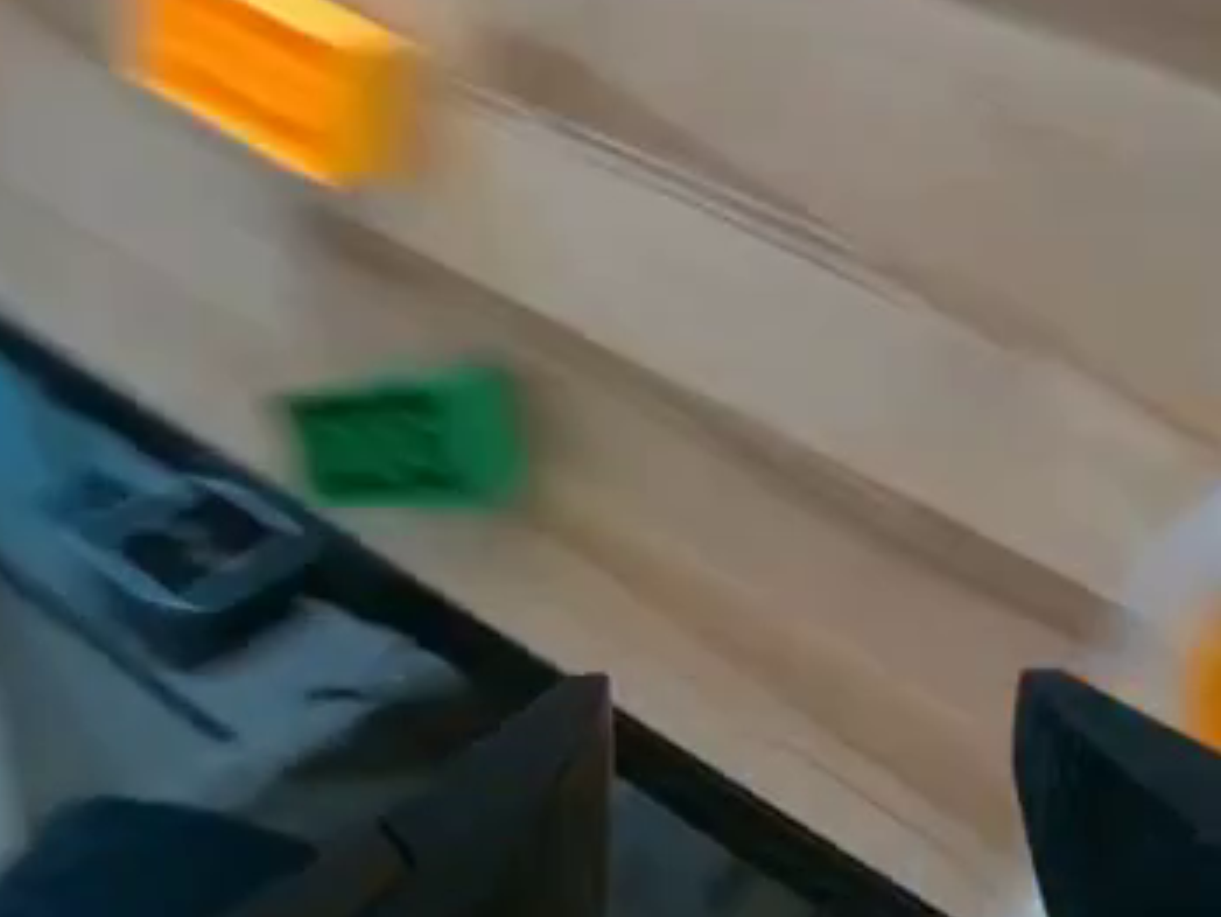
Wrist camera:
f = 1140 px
the green block @ (x=411, y=446) aperture needed: 31 mm
estimated depth of the green block @ (x=411, y=446): 273 mm
